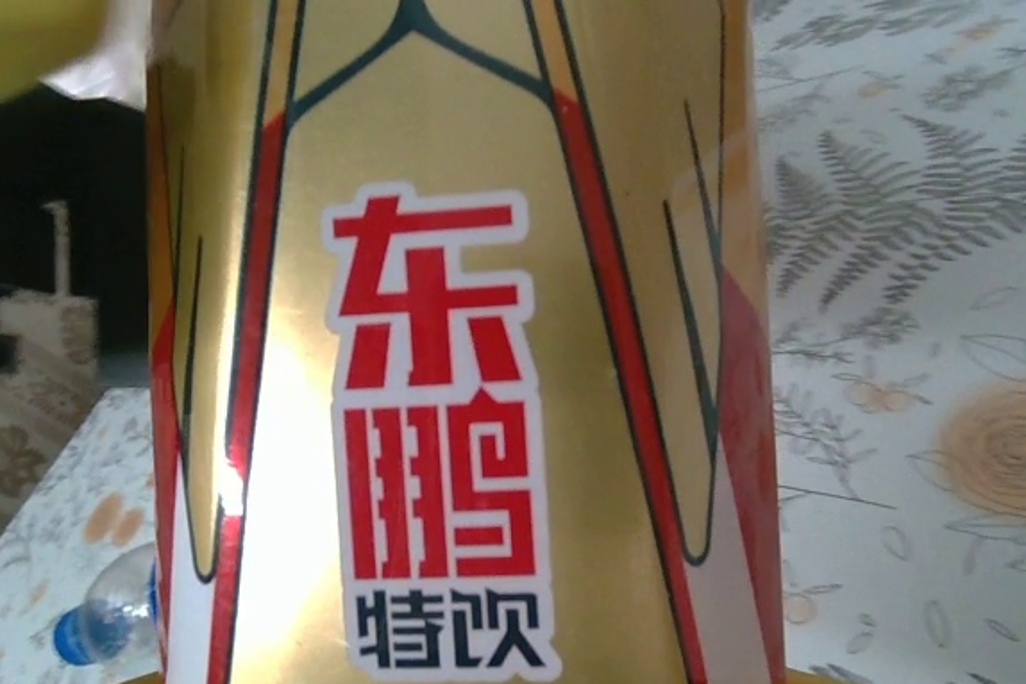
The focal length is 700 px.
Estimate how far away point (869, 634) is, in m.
0.193
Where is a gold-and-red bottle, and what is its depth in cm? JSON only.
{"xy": [467, 527], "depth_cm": 5.8}
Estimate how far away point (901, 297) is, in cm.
24.1
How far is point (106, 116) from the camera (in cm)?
15.1
